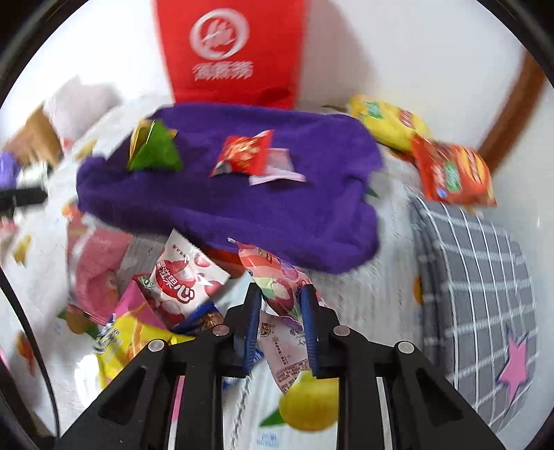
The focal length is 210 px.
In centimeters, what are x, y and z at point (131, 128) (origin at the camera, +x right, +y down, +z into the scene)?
(-29.8, -21.2, 30.7)

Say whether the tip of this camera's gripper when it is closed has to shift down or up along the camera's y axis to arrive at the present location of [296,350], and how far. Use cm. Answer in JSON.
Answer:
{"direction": "down", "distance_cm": 3.4}

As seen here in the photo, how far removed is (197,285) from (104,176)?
203mm

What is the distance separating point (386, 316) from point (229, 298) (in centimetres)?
14.0

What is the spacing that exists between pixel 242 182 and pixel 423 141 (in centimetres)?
27.1

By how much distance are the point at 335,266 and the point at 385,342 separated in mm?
85

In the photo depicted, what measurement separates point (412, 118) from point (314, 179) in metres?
0.255

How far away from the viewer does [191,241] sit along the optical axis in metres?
0.184

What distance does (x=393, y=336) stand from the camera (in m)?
0.157

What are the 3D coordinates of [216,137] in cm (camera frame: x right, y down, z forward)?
(-9.2, -13.9, 27.2)

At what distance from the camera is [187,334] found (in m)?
0.140

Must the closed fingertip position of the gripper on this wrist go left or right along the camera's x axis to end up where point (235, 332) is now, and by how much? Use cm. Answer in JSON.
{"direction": "left", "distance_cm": 1.9}

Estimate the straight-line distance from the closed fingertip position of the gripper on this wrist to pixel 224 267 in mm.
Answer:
73

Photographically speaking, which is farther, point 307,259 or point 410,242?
point 410,242

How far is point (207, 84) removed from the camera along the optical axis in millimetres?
272

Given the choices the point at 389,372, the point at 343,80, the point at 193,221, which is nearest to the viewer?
the point at 389,372

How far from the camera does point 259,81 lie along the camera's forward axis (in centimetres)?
26.2

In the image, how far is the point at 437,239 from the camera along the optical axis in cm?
17.4

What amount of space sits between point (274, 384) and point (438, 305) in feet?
0.527

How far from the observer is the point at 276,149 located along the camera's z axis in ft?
0.826

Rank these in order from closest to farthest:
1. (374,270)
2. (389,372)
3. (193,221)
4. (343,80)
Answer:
(389,372) < (193,221) < (374,270) < (343,80)

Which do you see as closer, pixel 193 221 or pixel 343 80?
pixel 193 221

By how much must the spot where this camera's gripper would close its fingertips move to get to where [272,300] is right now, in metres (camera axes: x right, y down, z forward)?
(-0.006, -0.001, -0.015)

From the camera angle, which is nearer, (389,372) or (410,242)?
(389,372)

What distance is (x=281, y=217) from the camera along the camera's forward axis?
0.209m

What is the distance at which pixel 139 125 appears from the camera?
0.662 ft

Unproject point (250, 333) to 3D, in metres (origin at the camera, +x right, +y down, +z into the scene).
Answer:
(-0.012, 0.039, 0.078)
